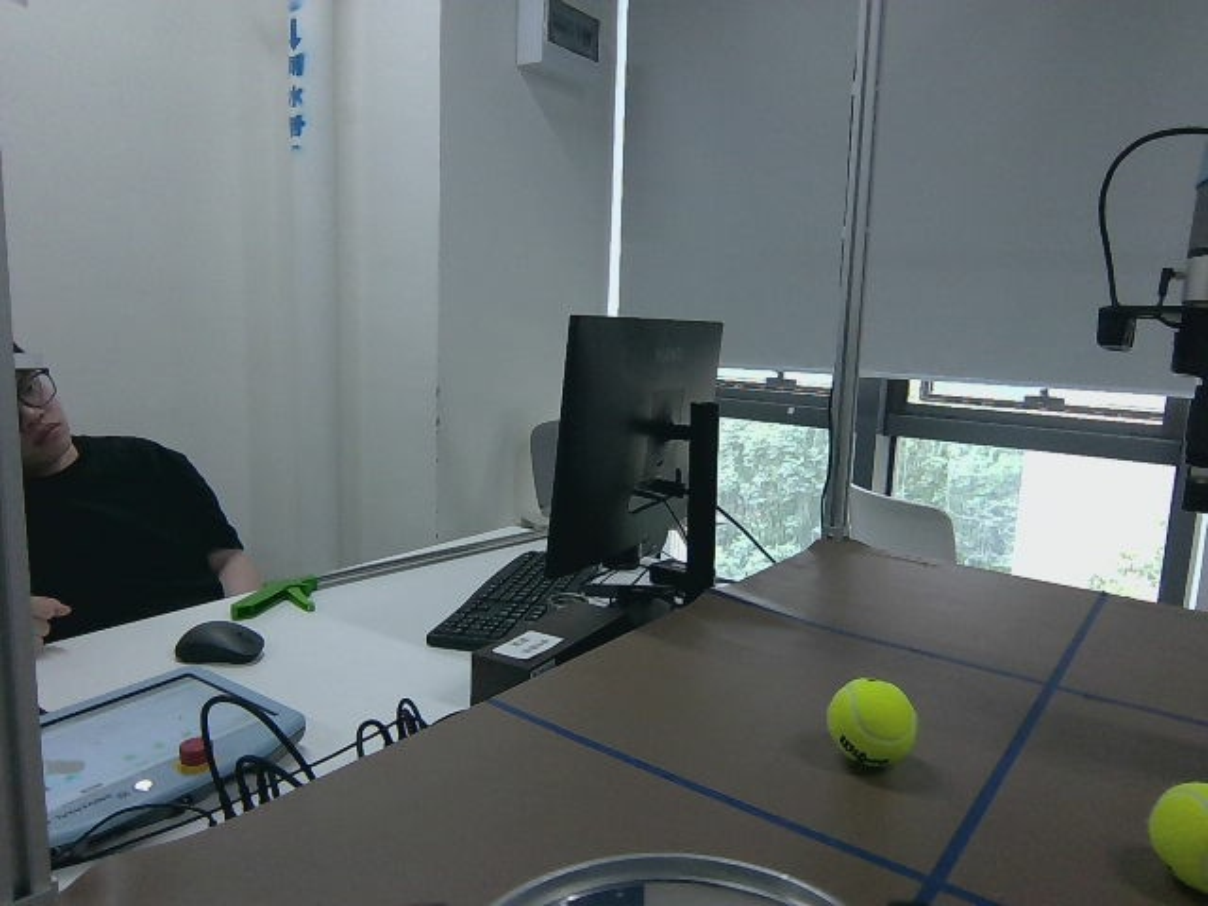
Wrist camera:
The monitor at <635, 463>, as compared with the ball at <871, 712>, is found further to the left in the image.
In distance from the camera, the ball compared with the monitor is closer.
If the keyboard at <514, 595> were picked up and set down at the ball, it would have traveled across the image to the right.
